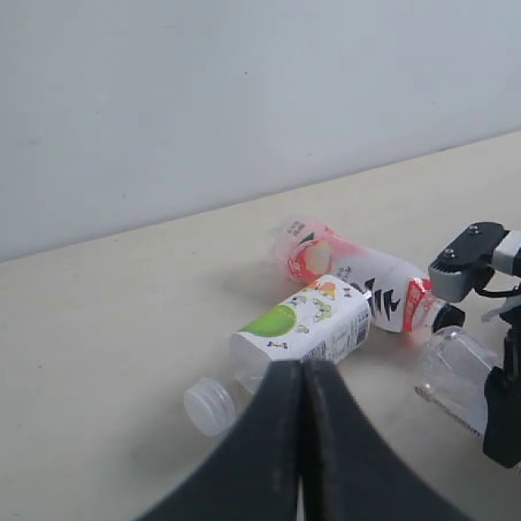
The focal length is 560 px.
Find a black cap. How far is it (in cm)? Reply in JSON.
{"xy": [450, 315], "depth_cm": 49.9}
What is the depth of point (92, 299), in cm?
56.3
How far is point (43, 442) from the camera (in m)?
0.429
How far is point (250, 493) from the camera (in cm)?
6.9
